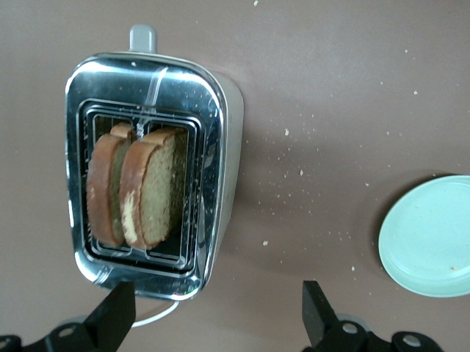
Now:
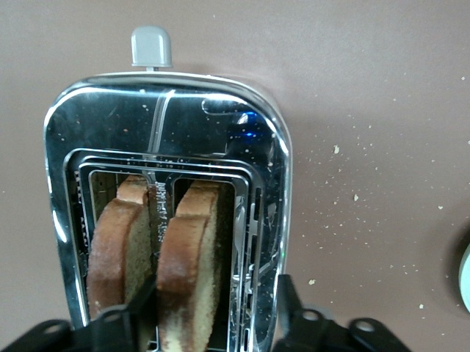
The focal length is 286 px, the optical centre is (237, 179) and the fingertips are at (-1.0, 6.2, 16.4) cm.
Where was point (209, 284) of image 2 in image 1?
[161, 197]
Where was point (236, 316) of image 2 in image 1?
[186, 226]
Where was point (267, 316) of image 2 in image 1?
[208, 228]
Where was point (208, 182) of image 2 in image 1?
[173, 129]
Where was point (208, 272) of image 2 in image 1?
[161, 187]
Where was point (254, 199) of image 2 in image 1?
[200, 140]
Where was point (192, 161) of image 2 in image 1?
[162, 112]
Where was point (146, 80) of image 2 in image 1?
[135, 57]
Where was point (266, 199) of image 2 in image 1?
[207, 140]
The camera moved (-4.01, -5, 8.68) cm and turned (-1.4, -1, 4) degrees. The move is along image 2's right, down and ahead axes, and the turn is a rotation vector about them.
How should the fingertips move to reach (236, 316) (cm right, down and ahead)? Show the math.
Match in image 1: (186, 226)
Lens distortion: small
With the camera's turn undone = (186, 226) rotated by (1.4, 1, -4) degrees = (194, 222)
Disparity in y = 222 − 316 = -94 px
Pixels from centre = 222 − 179 = 43 px
Depth = (focal length × move down − pixels from centre × move ahead) ÷ disparity = (286 × (-5) − 43 × 8.68) ÷ (-94) = (-1430 − 373.24) ÷ (-94) = -1803.24 ÷ (-94) = 19.2 cm
Right of the camera ≈ -0.1 cm
Down from the camera ≈ 9.3 cm
Offset = (right, down, depth) − fingertips = (-0.1, 9.3, 19.2) − (-1.0, 6.2, 16.4) = (0.9, 3.1, 2.8) cm
Between the fingers? no
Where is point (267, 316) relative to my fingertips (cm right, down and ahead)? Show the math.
Match in image 1: (208, 228)
Lens distortion: small
With the camera's turn undone = (208, 228) rotated by (1.4, 1, -4) degrees = (216, 222)
Disparity in y = 222 − 316 = -94 px
Pixels from centre = 222 − 179 = 43 px
Depth = (focal length × move down − pixels from centre × move ahead) ÷ disparity = (286 × (-5) − 43 × 8.68) ÷ (-94) = (-1430 − 373.24) ÷ (-94) = -1803.24 ÷ (-94) = 19.2 cm
Right of the camera ≈ 2.0 cm
Down from the camera ≈ 9.3 cm
Offset = (right, down, depth) − fingertips = (2.0, 9.3, 19.2) − (-1.0, 6.2, 16.4) = (3.0, 3.1, 2.8) cm
Between the fingers? no
